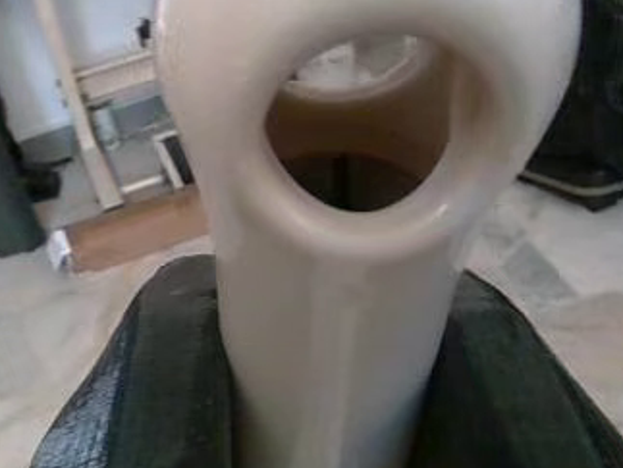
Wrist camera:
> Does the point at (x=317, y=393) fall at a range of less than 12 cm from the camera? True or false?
true
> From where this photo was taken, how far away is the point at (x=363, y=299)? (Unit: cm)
Depth: 6.4 cm.
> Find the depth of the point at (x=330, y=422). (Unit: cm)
About 7.3 cm.
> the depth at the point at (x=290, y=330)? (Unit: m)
The camera is 0.066 m from the point at (x=290, y=330).
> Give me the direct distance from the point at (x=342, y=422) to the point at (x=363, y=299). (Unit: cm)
About 1.5 cm.
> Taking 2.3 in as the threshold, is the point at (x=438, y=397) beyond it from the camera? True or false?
true
